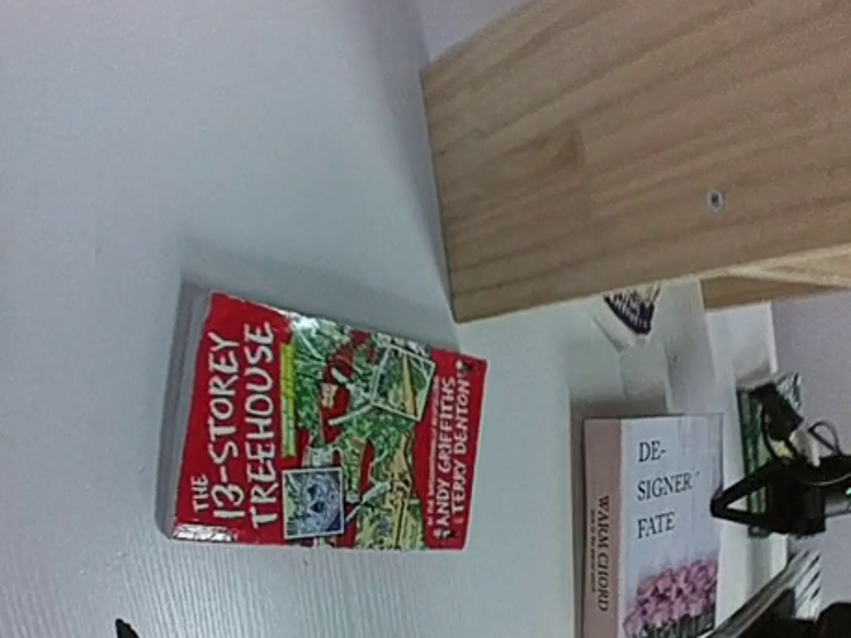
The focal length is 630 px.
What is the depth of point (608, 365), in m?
0.554
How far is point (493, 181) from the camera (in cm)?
40.1
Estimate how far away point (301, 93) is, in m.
0.382
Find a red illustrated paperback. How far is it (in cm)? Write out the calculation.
Pixel: (333, 432)
Endpoints: (316, 541), (339, 325)
Size in the image = sqrt((339 - 316)^2 + (541 - 325)^2) = 217 px
Physical size: about 12.4 cm
Depth = focal length * physical size / size in the image = 630 * 12.4 / 217 = 36.0 cm
